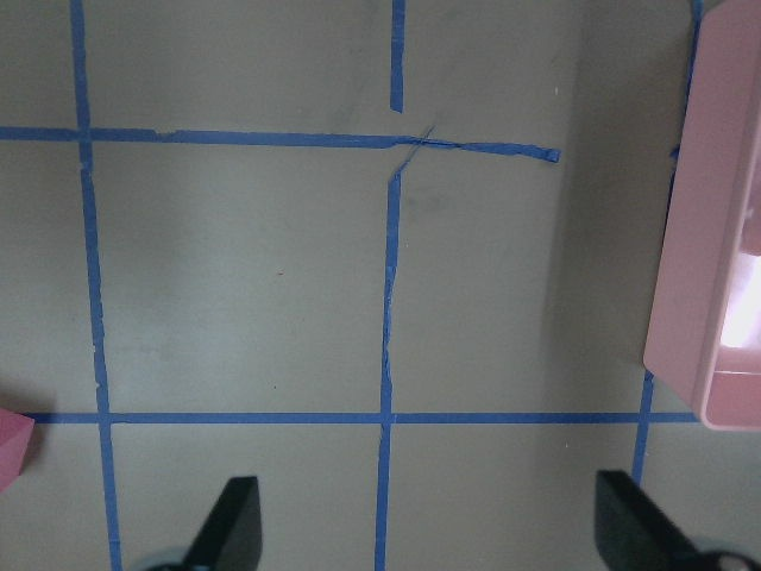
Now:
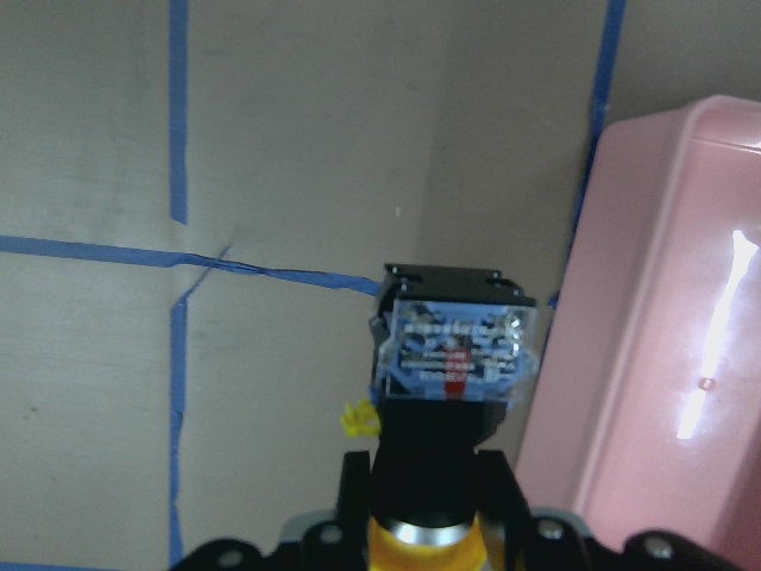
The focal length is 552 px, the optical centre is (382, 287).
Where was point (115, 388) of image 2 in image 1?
[346, 250]
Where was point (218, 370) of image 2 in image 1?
[424, 229]
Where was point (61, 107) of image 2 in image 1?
[314, 31]
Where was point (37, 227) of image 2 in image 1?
[293, 124]
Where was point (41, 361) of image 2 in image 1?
[291, 231]
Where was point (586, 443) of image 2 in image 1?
[734, 216]
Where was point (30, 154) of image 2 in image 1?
[290, 67]
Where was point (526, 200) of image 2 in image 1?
[650, 75]
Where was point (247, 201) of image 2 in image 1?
[446, 91]
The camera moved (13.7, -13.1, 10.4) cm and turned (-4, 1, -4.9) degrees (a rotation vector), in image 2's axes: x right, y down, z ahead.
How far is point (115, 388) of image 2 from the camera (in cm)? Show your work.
Same point in image 1: (346, 250)
Lens distortion: small
Without the rotation = (346, 250) rotated by (4, -1, 4.9) degrees = (341, 208)
Parallax in x = 341 - 115 = 226 px
Pixels from centre = 341 - 382 = -41 px
Depth = (focal length * move right - pixels from centre * move ahead) / parallax = (552 * 13.7 - (-41) * 10.4) / 226 = (7562.4 - (-426.4)) / 226 = 7988.8 / 226 = 35.3 cm
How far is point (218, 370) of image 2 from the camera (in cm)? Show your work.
Same point in image 1: (424, 229)
Lens distortion: small
Without the rotation = (424, 229) rotated by (4, -1, 4.9) degrees = (421, 193)
Parallax in x = 421 - 218 = 203 px
Pixels from centre = 421 - 382 = 39 px
Depth = (focal length * move right - pixels from centre * move ahead) / parallax = (552 * 13.7 - 39 * 10.4) / 203 = (7562.4 - 405.6) / 203 = 7156.8 / 203 = 35.3 cm
